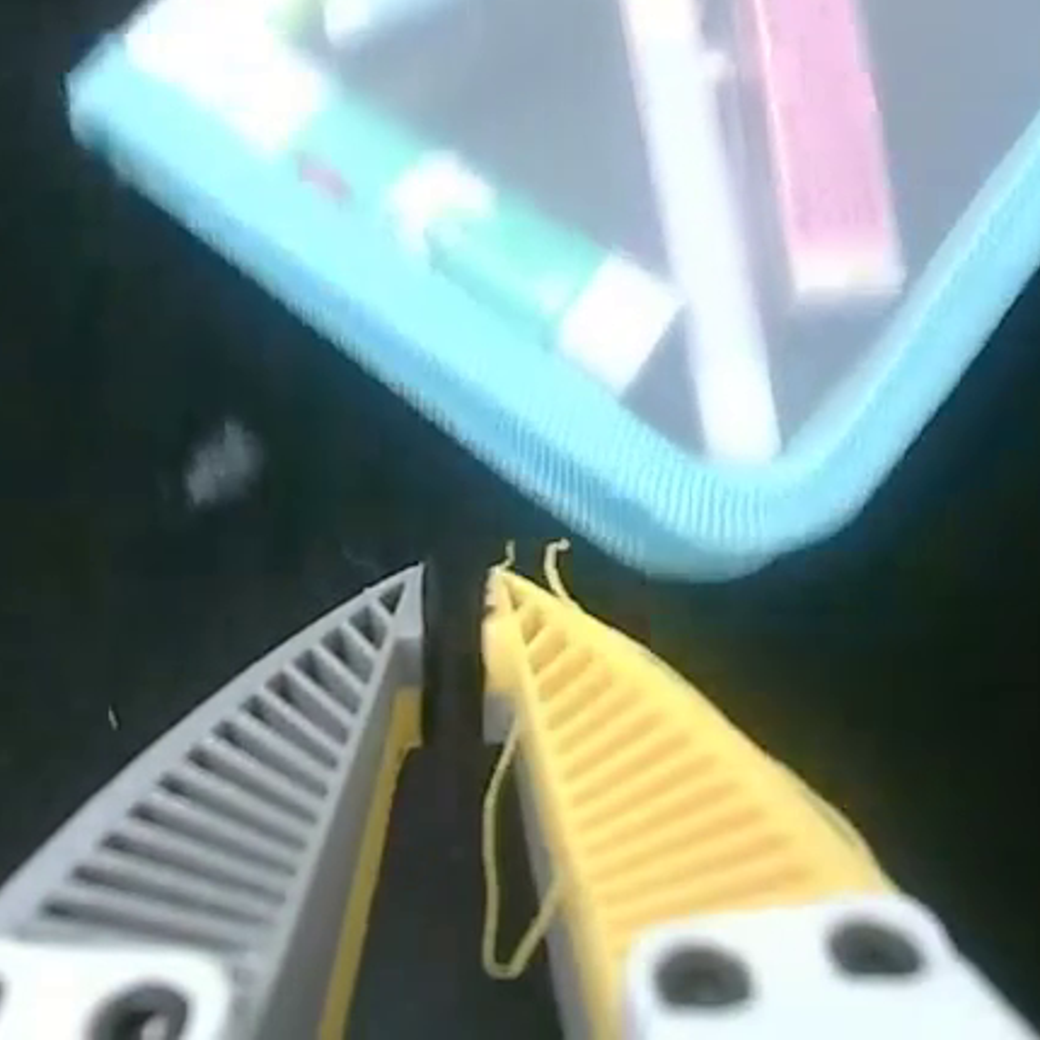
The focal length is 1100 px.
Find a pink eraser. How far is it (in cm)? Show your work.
Pixel: (801, 22)
Edges: (765, 128), (879, 106)
Size in the image = √((879 − 765)² + (128 − 106)²) = 116 px
Real size ≈ 1.8 cm
Distance from the camera = focal length × real size ÷ size in the image = 1100 × 1.8 ÷ 116 = 17.1 cm
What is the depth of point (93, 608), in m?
0.162
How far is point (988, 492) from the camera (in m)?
0.170
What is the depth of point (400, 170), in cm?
16.7
